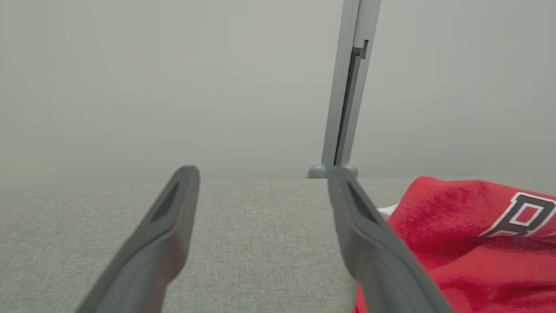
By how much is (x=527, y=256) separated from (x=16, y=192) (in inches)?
19.17

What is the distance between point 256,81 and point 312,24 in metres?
0.14

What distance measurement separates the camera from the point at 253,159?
2.326 feet

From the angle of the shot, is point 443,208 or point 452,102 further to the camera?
point 452,102

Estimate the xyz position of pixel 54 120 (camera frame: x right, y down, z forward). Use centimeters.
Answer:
(-41.7, -6.6, 61.9)

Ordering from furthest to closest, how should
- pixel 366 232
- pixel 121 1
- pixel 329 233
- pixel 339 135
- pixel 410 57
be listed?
pixel 339 135
pixel 410 57
pixel 121 1
pixel 329 233
pixel 366 232

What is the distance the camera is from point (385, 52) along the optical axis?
652mm

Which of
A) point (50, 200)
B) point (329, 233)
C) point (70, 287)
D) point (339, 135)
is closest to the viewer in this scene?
point (70, 287)

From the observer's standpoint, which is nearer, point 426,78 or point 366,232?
point 366,232

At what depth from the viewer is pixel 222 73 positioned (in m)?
0.62

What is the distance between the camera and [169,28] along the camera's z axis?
0.58 meters

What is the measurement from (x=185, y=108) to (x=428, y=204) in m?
0.50

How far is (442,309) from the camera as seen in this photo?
63mm

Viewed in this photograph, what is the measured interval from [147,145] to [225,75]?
0.21 metres

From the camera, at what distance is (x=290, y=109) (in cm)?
67.4

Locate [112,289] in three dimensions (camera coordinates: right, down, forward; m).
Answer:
(-0.031, 0.025, 0.063)

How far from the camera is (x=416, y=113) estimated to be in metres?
0.72

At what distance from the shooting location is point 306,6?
597 millimetres

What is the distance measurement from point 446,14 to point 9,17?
0.77 metres

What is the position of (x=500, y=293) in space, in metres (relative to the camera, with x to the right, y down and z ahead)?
(0.150, 0.093, 0.229)

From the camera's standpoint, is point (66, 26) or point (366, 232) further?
point (66, 26)

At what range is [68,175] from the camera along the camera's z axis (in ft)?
2.19

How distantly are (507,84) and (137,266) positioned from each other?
0.84 m
